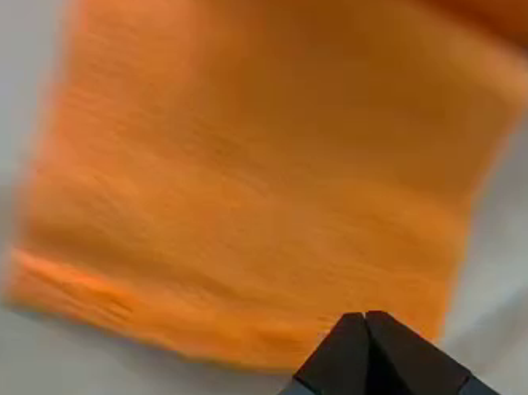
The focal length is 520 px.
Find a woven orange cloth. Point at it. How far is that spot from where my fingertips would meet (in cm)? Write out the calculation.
Where the fingertips would meet: pixel (368, 336), depth ≈ 11.0 cm
Woven orange cloth: pixel (287, 112), depth ≈ 10.5 cm
Forward = object depth - fingertip depth = 10.5 - 11.0 = -0.5 cm
Right of the fingertips ≈ -1.7 cm
Down from the fingertips ≈ -4.6 cm
Total distance = √(forward² + right² + down²) = √((-0.5)² + (-1.7)² + (-4.6)²) = 4.9 cm
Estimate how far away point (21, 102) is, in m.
0.110
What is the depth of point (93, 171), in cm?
10.1
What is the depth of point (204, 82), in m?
0.101
